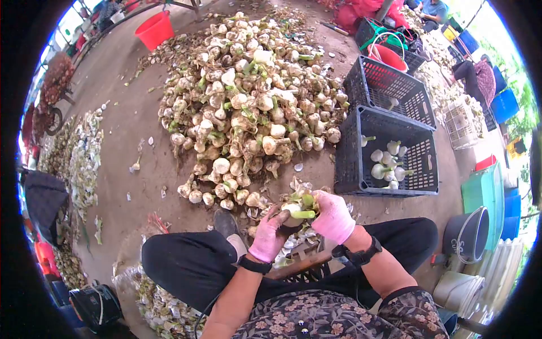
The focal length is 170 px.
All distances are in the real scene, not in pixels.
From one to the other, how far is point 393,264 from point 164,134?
0.995m

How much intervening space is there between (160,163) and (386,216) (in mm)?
1105

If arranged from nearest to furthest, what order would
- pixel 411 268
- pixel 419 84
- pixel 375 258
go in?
pixel 375 258, pixel 411 268, pixel 419 84

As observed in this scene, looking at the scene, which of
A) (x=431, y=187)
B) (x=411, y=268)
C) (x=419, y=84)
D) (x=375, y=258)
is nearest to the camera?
(x=375, y=258)

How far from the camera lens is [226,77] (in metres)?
0.557

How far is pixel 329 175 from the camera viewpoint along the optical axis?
28.30 inches

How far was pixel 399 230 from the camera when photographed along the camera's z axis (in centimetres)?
36.5

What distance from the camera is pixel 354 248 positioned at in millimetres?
289

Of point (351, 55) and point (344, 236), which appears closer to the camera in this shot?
point (344, 236)

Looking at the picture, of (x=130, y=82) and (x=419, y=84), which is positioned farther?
(x=130, y=82)

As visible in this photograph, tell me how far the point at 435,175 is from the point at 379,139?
0.324 metres

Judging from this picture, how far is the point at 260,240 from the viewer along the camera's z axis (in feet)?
1.046

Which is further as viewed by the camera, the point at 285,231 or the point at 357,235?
the point at 285,231

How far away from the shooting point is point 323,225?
0.310 metres

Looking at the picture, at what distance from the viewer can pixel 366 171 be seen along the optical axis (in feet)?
2.339

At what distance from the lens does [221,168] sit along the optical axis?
0.612m

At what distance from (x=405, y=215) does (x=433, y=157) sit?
33.7cm

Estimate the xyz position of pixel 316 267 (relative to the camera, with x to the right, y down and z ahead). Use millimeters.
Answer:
(106, 303, 454)

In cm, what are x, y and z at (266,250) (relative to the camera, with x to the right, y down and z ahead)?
(-2.9, 16.6, 31.6)

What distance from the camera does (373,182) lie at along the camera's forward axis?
702 mm

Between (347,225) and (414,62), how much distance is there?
1.242 m

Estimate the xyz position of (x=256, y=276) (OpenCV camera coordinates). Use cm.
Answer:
(-5.0, 22.2, 29.8)

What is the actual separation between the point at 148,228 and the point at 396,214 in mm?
1188
